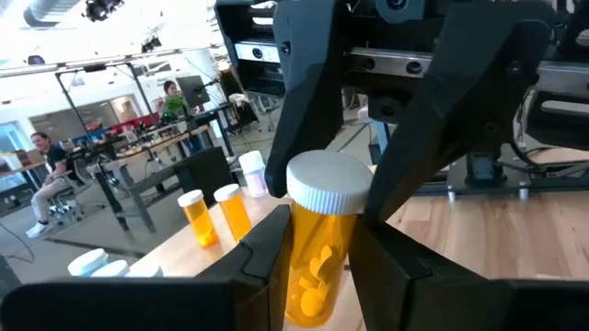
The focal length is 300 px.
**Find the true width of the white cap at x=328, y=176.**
Looks like 2.4 centimeters.

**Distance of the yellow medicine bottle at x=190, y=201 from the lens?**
32.2 centimeters, roughly.

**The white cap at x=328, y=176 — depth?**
Estimated at 8.9 centimeters.

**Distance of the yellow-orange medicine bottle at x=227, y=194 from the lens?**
Roughly 30.1 centimeters from the viewpoint.

